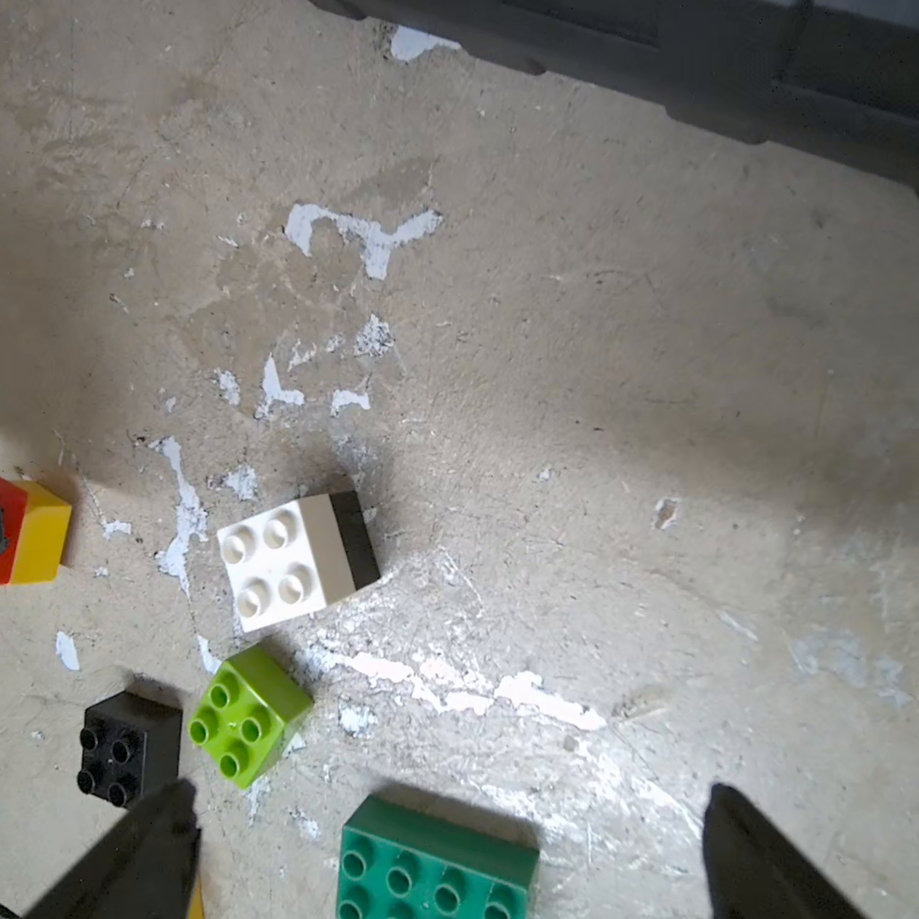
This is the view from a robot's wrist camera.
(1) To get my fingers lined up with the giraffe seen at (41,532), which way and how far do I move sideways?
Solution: 0.163 metres to the left
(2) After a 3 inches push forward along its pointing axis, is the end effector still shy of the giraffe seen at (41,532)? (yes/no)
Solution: Yes
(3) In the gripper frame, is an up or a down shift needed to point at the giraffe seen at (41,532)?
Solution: Down
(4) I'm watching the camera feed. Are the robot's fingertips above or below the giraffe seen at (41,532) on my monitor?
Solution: Below
